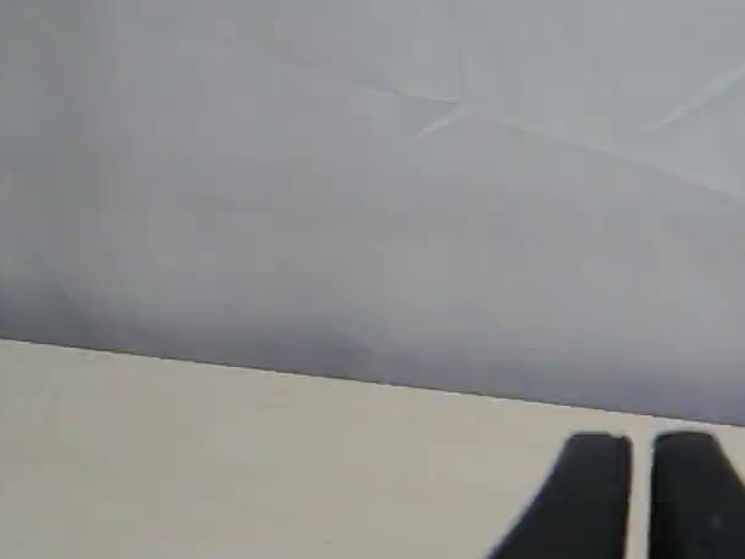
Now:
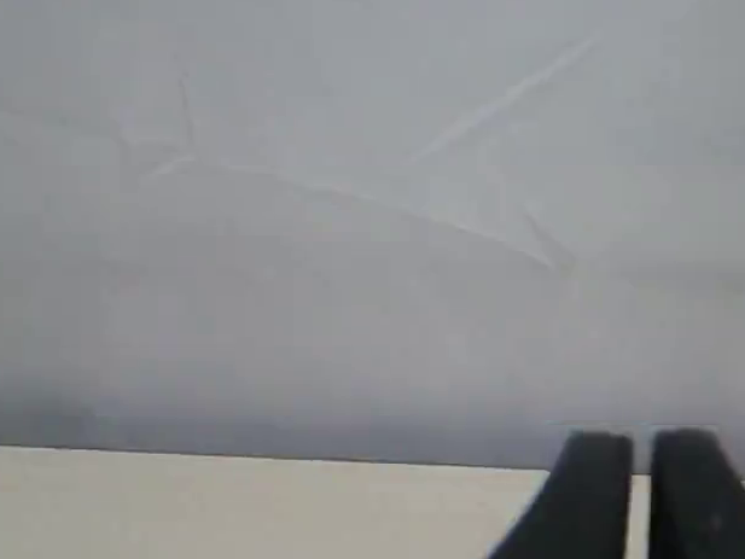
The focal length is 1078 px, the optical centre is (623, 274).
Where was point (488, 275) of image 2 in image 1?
[736, 236]
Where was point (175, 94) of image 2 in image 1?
[450, 51]
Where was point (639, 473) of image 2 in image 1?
on the gripper
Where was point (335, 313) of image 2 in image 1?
[586, 266]
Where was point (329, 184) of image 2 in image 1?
[587, 140]
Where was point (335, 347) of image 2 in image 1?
[584, 299]
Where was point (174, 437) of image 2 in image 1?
[435, 376]
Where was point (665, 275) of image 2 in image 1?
out of view
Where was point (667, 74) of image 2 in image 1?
out of view
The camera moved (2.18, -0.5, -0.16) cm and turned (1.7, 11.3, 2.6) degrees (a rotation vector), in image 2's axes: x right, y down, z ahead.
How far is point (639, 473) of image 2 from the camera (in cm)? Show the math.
In image 1: it moves with the camera, so can't triangulate
Depth ≈ 10.7 cm
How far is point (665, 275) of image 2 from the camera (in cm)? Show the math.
In image 1: out of view, so can't triangulate
Depth ≈ 72.2 cm
